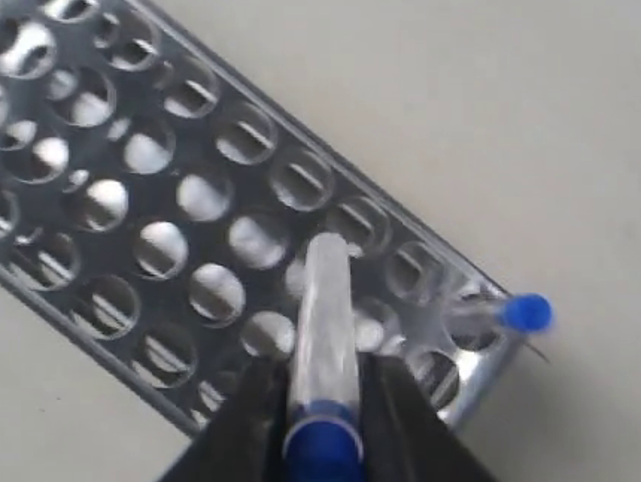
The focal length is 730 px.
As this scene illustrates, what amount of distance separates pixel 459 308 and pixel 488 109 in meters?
0.135

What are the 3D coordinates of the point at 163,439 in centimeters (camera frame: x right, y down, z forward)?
(-7.1, 9.0, 33.9)

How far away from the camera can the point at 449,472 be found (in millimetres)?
83

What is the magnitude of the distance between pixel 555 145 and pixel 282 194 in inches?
6.51

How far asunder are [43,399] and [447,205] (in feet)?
0.678

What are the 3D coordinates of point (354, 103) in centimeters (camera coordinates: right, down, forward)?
(1.6, -6.7, 35.4)

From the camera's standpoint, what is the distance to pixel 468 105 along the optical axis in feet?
1.177

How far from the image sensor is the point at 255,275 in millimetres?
261

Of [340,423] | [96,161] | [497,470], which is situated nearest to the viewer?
[340,423]

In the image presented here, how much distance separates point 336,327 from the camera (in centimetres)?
13.7

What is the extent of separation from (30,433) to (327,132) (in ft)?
0.631

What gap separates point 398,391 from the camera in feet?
0.338

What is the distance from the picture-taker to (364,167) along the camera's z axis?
35.4cm

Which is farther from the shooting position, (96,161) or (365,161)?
(365,161)

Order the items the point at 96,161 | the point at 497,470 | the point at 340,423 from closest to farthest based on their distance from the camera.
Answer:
the point at 340,423 → the point at 96,161 → the point at 497,470

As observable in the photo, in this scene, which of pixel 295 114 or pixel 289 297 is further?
pixel 295 114

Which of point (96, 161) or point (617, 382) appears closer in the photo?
point (96, 161)

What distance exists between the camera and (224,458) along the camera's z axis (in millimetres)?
85

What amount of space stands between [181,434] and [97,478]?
4.1cm

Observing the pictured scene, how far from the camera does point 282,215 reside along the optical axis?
262 mm

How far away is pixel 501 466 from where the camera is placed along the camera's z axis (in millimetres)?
351

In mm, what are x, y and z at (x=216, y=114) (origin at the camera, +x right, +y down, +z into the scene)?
(-37, -45, 260)

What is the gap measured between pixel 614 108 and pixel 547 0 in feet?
0.207
